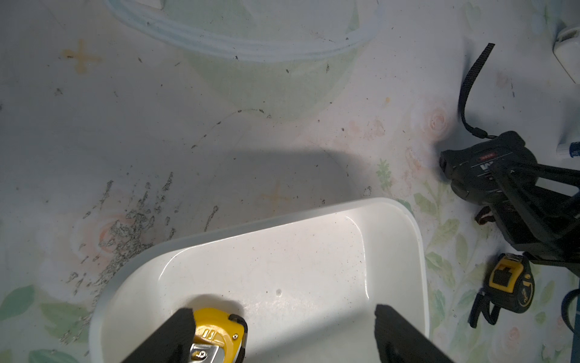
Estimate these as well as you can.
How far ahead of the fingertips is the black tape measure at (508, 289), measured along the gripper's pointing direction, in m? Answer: 0.136 metres
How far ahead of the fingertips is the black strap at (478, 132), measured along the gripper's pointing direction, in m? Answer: 0.228 metres
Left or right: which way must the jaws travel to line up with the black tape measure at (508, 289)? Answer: right
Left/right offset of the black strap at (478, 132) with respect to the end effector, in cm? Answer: right 27.4 centimetres
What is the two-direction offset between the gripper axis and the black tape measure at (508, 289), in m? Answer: right 0.319 metres, then down 0.152 metres
